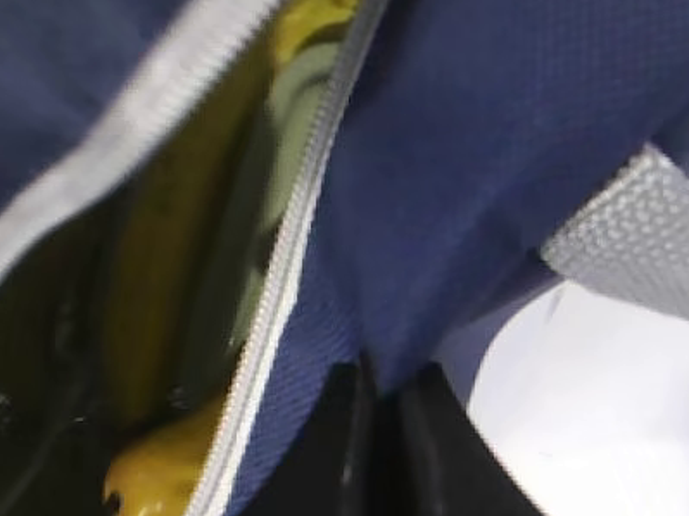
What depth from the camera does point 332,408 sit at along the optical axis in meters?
0.101

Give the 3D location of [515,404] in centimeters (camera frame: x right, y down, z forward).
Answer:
(7.0, 6.0, 34.5)

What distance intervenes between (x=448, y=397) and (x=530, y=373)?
24.9cm

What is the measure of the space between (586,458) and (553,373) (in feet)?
0.116

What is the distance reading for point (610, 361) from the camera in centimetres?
33.4

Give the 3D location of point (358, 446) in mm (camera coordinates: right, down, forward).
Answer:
(2, 21, 93)

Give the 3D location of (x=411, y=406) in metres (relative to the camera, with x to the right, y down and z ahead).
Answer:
(0.008, 0.018, 0.101)

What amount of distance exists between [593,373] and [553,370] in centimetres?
1.6

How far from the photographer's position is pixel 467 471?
0.087 m

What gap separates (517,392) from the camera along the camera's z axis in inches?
13.55

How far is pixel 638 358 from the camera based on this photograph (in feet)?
1.084

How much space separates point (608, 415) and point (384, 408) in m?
0.252

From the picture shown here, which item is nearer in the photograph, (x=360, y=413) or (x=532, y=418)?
(x=360, y=413)

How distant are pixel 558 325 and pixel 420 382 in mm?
245

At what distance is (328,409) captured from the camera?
0.101 metres

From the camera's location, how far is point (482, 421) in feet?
1.143

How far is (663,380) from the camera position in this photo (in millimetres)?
327

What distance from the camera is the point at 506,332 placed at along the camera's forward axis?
34.6cm

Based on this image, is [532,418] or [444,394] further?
[532,418]

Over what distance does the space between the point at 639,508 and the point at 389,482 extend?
25.6 centimetres
